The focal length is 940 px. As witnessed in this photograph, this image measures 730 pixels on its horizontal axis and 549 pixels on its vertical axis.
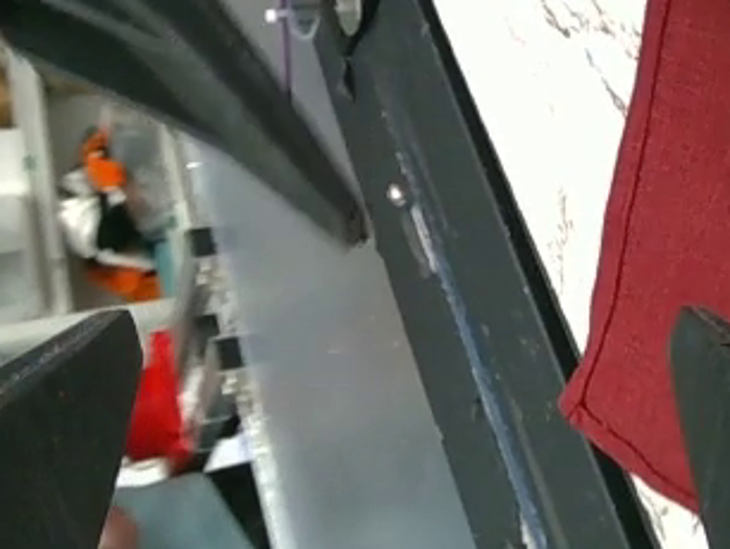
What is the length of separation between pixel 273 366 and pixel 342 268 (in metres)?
0.230

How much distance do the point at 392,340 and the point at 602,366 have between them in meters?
0.213

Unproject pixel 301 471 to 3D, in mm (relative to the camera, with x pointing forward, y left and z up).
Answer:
(746, 48, -151)

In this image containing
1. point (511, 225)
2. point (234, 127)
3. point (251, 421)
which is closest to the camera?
point (234, 127)

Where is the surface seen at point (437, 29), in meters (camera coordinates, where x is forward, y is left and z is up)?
(0.413, -0.033, 0.110)

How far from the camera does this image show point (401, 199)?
18.28 inches

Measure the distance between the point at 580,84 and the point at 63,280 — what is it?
201.8 cm

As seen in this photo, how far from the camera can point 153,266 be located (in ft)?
7.262

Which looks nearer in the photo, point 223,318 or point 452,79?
point 452,79

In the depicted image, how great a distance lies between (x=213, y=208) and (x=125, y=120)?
4.742 feet

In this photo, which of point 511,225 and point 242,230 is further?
point 242,230

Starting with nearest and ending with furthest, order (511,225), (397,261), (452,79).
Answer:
(511,225), (452,79), (397,261)

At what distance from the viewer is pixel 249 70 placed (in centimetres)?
12.8

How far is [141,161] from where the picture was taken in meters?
2.228

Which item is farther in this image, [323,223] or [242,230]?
[242,230]

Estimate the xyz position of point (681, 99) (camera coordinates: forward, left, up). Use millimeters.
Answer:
(255, -89, 49)

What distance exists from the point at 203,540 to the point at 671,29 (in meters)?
0.936

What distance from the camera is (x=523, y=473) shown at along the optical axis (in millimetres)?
396

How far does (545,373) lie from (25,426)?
0.277 m

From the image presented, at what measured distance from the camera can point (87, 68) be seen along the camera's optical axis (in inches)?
6.37

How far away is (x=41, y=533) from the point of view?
0.119m

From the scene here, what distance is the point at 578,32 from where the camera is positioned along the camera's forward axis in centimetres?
30.4

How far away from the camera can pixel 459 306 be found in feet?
1.398
